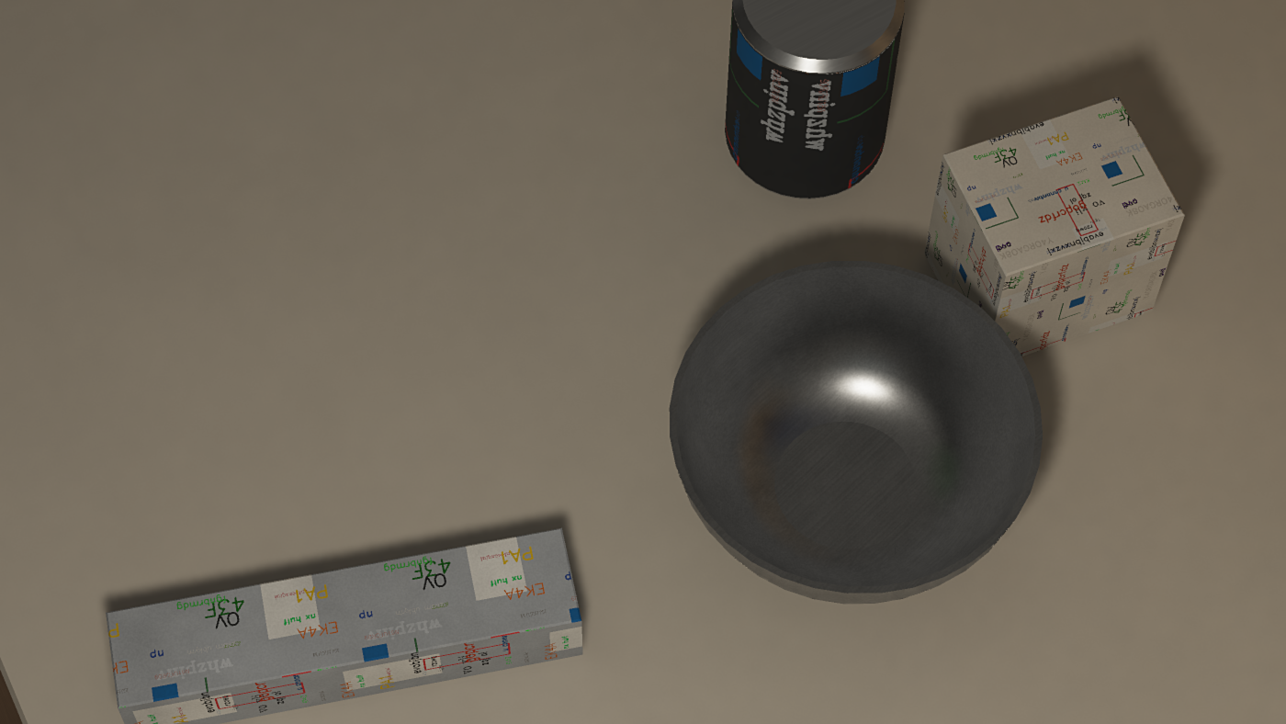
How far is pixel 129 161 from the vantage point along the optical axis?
1.284 m

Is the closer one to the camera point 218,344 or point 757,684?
point 757,684

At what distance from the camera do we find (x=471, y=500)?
3.950 feet

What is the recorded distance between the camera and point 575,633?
1148mm

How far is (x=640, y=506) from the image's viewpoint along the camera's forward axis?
3.947ft

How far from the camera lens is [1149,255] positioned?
3.929 feet

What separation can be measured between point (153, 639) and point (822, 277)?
318mm

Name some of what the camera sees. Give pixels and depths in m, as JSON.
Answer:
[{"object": "bowl", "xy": [854, 431], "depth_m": 1.216}, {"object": "can", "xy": [810, 91], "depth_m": 1.195}]

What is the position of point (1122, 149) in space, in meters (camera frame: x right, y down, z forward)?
(0.205, -0.091, 1.190)

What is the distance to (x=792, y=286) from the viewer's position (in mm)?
1190

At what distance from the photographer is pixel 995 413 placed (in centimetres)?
118.7

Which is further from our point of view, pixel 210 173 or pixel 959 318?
pixel 210 173

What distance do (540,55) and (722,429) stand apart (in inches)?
8.81

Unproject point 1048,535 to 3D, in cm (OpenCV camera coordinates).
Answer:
(17.4, 7.4, 119.8)

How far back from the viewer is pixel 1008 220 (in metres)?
1.173

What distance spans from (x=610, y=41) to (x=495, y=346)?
0.562 feet

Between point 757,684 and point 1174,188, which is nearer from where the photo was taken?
point 757,684

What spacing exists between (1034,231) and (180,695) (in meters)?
0.401
